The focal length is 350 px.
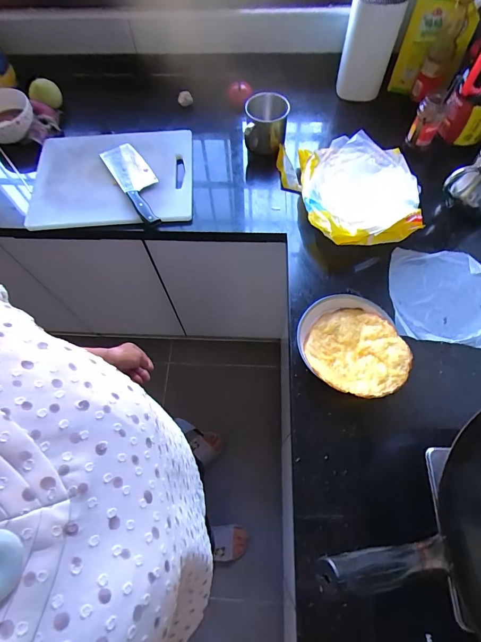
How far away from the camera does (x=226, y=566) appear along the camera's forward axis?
46.39 inches

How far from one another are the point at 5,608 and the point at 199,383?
1280mm

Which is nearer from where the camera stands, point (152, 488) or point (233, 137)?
point (152, 488)

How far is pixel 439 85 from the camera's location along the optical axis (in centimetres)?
92.7

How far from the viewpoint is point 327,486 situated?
0.582 metres

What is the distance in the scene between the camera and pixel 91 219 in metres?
0.788

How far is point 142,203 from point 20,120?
37.5cm

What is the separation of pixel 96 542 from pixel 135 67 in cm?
111.5

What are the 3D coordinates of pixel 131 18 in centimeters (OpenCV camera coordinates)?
(-25.5, -70.9, 82.5)

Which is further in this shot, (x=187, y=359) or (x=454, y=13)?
(x=187, y=359)

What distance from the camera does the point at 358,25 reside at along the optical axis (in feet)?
2.953

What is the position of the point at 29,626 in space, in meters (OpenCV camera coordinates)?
(-0.090, 0.131, 0.151)

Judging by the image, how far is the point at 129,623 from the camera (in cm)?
17.5

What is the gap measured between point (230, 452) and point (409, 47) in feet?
4.496

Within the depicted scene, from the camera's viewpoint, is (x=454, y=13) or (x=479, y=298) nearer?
(x=479, y=298)

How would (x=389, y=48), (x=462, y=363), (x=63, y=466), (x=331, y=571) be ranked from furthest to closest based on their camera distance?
(x=389, y=48)
(x=462, y=363)
(x=331, y=571)
(x=63, y=466)

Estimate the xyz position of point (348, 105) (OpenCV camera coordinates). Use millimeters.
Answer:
(323, -645, 1051)

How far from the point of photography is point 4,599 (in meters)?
0.148

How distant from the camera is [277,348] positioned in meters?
1.472

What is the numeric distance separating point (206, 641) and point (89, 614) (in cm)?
122.2

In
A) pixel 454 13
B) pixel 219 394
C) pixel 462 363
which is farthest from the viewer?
pixel 219 394

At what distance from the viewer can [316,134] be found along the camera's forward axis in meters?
1.512

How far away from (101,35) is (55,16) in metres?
0.113
